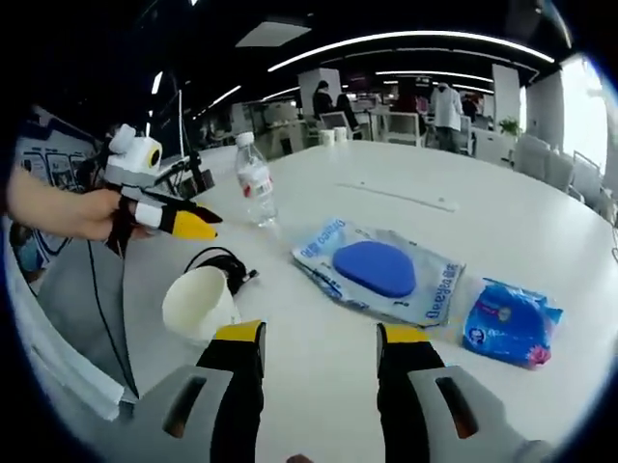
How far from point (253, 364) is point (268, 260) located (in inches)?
9.24

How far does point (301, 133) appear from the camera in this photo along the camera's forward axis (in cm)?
399.7

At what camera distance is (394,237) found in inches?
10.88

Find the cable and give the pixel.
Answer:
(224, 265)

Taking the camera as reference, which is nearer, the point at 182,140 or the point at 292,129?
the point at 182,140

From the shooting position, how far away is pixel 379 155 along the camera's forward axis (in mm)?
711

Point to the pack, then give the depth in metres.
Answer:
[377, 270], 0.236 metres

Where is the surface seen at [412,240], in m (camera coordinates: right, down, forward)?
(0.144, 0.009, 0.290)

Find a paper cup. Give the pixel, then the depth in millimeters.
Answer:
[200,302], 167 millimeters

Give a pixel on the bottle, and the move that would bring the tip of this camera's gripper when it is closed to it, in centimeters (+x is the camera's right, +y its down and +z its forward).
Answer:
(256,183), offset (-11.8, -14.4, 20.3)

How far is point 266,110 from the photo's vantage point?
15.329 feet

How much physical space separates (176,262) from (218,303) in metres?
0.272

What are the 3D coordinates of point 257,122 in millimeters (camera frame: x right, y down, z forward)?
(-1661, -3061, 4723)

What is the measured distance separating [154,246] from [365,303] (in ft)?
1.626

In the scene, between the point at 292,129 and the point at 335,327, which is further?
the point at 292,129

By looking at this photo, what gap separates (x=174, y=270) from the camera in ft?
0.993

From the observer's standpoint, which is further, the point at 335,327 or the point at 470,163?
the point at 470,163

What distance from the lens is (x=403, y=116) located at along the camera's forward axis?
6.662ft

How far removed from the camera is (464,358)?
13.1 centimetres

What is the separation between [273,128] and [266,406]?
5.533 m

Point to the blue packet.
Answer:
(510, 321)

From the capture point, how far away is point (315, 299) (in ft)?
0.749
